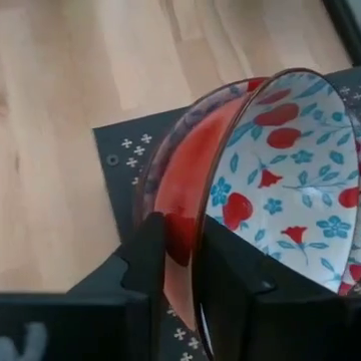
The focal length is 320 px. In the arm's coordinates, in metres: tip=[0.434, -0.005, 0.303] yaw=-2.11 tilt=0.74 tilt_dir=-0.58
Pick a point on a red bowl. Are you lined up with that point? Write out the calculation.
Red bowl: pixel (178, 190)
Going straight down, the gripper lands at: (175, 235)
Error right in the picture ≈ 0.000 m
Error up in the picture ≈ 0.013 m
Picture right, in the arm's axes = (cos(yaw), sin(yaw)) = (cos(-2.11), sin(-2.11)) = (-0.513, -0.858)
Picture up, in the arm's axes = (-sin(yaw), cos(yaw)) = (0.858, -0.513)
Move = error right · picture right + error up · picture up = 0.000 · (-0.513, -0.858) + 0.013 · (0.858, -0.513) = (0.011, -0.007) m
Goal = tip + move = (0.434, -0.005) + (0.011, -0.007) = (0.445, -0.012) m
Length of the move = √(0.011² + (-0.007)²) = 0.013 m
Lined up (within 0.02 m)? 0.013 < 0.02, so yes
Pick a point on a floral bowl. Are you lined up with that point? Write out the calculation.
Floral bowl: pixel (295, 171)
Going straight down, the gripper lands at: (175, 235)
Error right in the picture ≈ 0.068 m
Error up in the picture ≈ 0.043 m
Picture right, in the arm's axes = (cos(yaw), sin(yaw)) = (cos(-2.11), sin(-2.11)) = (-0.513, -0.858)
Picture up, in the arm's axes = (-sin(yaw), cos(yaw)) = (0.858, -0.513)
Move = error right · picture right + error up · picture up = 0.068 · (-0.513, -0.858) + 0.043 · (0.858, -0.513) = (0.002, -0.080) m
Goal = tip + move = (0.434, -0.005) + (0.002, -0.080) = (0.436, -0.085) m
Length of the move = √(0.002² + (-0.080)²) = 0.080 m
Lined up (within 0.02 m)? 0.080 ≥ 0.02, so no
